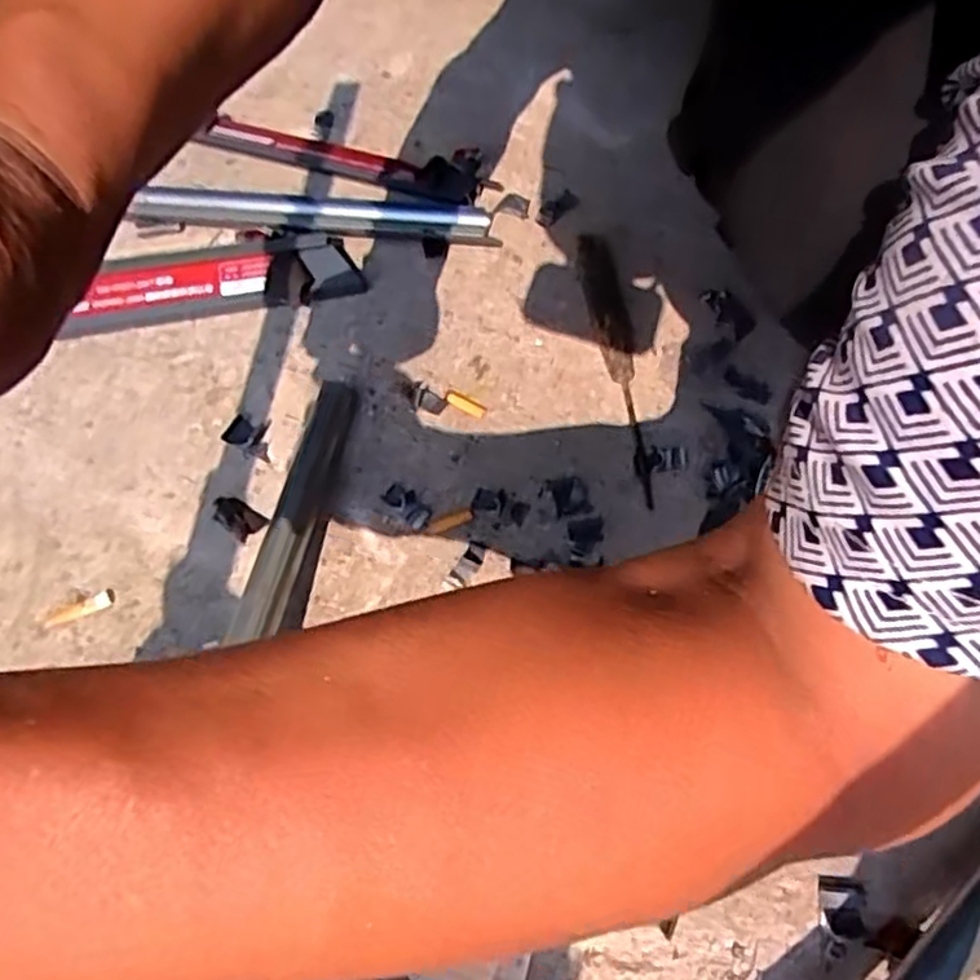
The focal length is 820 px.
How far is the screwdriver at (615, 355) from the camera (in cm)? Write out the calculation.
Edges: (579, 235), (654, 508)
Actual size across the view ≈ 20.1 cm
Size in the image = √((654 - 579)² + (508 - 235)²) = 283 px
Distance from the camera = focal length × actual size / size in the image = 820 × 20.1 / 283 = 58.2 cm
